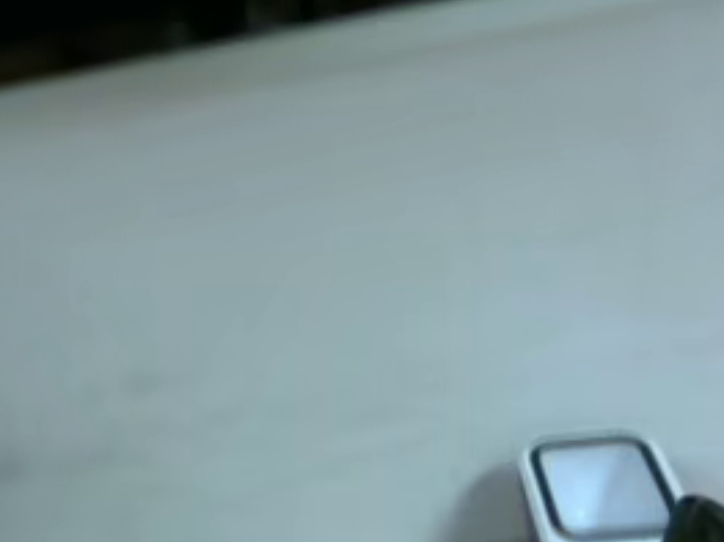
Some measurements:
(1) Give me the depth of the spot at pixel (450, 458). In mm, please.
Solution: 677 mm.
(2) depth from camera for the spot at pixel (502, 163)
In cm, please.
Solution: 63.8 cm.
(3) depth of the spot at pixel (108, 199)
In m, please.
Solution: 0.590 m.
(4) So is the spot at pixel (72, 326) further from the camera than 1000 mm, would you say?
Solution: Nope.
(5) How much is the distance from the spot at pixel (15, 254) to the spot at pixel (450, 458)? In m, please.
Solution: 0.344 m.
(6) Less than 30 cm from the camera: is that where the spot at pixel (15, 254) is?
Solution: Nope.
